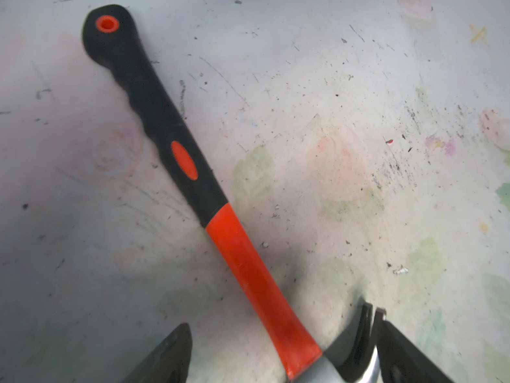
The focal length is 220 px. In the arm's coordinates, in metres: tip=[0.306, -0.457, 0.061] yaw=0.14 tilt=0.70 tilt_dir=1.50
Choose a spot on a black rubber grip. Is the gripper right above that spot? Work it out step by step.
Black rubber grip: pixel (112, 42)
Where the gripper would land: (274, 309)
Offset right in the picture ≈ -0.101 m
Offset up in the picture ≈ 0.145 m
Picture right, in the arm's axes = (cos(yaw), sin(yaw)) = (cos(0.14), sin(0.14)) = (0.990, 0.140)
Picture up, in the arm's axes = (-sin(yaw), cos(yaw)) = (-0.140, 0.990)
Move = offset right · picture right + offset up · picture up = -0.101 · (0.990, 0.140) + 0.145 · (-0.140, 0.990) = (-0.120, 0.129) m
Goal = tip + move = (0.306, -0.457) + (-0.120, 0.129) = (0.186, -0.328) m
Length of the move = √((-0.120)² + 0.129²) = 0.176 m
Lined up (within 0.02 m)? 0.176 ≥ 0.02, so no
